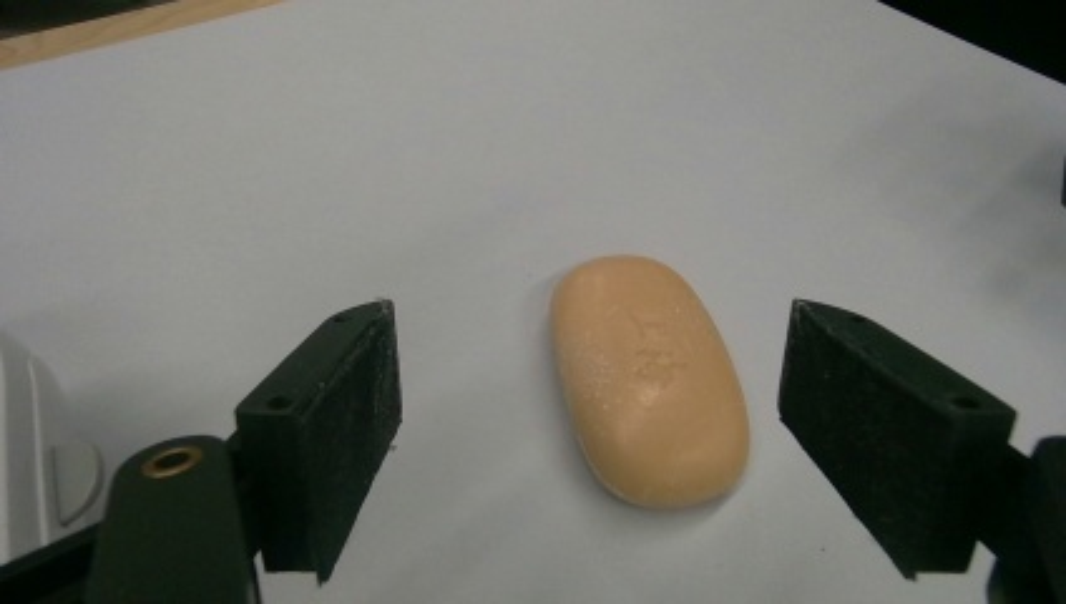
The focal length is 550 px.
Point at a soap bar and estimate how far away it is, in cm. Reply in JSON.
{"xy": [652, 396], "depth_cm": 16.7}
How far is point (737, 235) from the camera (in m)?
0.244
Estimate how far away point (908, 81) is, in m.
0.333
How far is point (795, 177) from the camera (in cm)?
27.1
